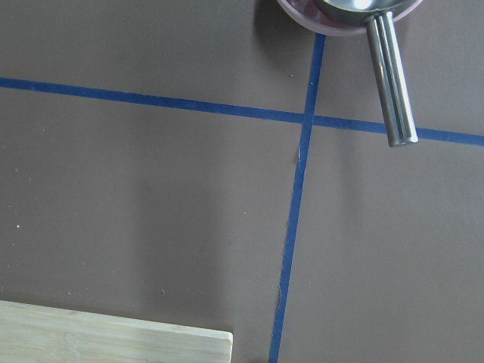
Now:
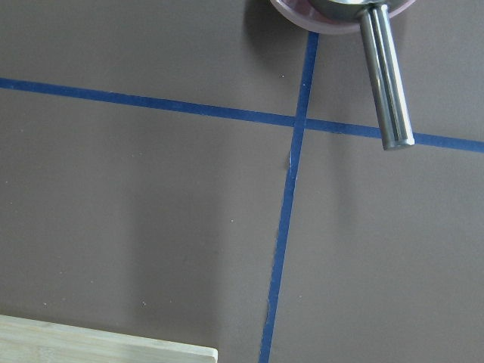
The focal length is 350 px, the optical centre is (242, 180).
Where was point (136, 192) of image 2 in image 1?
[153, 187]
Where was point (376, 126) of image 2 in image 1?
[382, 122]
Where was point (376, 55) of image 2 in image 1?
[382, 59]
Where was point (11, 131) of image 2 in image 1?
[33, 130]
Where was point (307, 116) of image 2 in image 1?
[315, 113]
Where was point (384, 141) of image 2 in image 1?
[390, 139]
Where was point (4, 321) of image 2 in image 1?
[31, 310]
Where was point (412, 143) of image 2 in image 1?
[416, 140]
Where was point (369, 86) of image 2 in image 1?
[373, 84]
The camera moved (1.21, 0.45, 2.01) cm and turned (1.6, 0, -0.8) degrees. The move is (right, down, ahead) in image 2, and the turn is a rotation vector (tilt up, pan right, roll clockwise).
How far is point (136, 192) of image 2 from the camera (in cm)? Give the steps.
Same point in image 1: (153, 187)
Lens distortion: small
With the camera's turn undone = (153, 187) rotated by (-1.6, 0, 0.8) degrees = (153, 196)
Shift in x = 153 − 136 = 17 px
Pixels from centre = 153 − 242 = -89 px
Depth = (focal length × move right − pixels from centre × move ahead) / shift = (350 × 1.21 − (-89) × 2.01) / 17 = (423.5 − (-178.89)) / 17 = 602.39 / 17 = 35.4 cm
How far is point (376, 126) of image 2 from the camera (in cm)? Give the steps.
Same point in image 1: (382, 122)
Lens distortion: small
With the camera's turn undone = (382, 122) rotated by (-1.6, 0, 0.8) degrees = (382, 134)
Shift in y = 134 − 126 = 8 px, too small to triangulate
Estimated depth ≈ 33.3 cm
